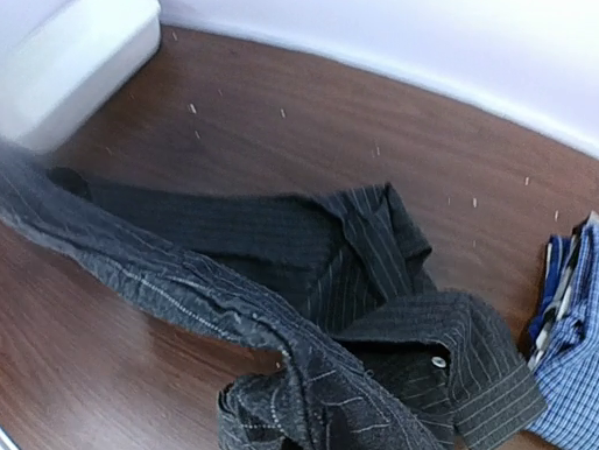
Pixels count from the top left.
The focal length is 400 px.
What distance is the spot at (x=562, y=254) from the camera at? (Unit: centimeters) 37cm.
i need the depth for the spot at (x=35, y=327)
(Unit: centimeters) 43cm.
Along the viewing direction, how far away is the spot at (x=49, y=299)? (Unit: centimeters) 44cm.
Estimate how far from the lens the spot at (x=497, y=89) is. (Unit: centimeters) 50cm.
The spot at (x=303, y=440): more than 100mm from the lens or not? No.
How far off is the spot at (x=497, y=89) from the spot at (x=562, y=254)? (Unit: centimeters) 26cm.
